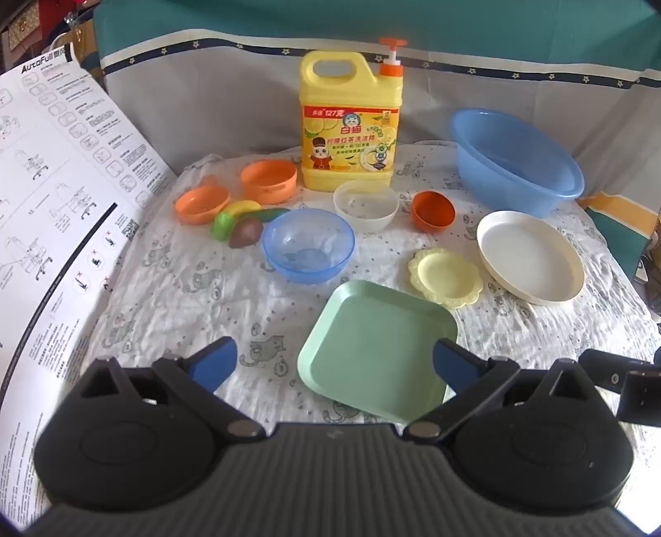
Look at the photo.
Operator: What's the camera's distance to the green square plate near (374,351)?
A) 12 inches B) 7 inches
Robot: A)
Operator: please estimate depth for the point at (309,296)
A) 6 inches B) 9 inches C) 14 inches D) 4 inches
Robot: C)
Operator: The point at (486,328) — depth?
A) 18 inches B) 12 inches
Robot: B)
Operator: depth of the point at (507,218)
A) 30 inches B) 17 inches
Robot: B)
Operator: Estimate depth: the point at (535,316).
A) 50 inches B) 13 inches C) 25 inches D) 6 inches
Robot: B)
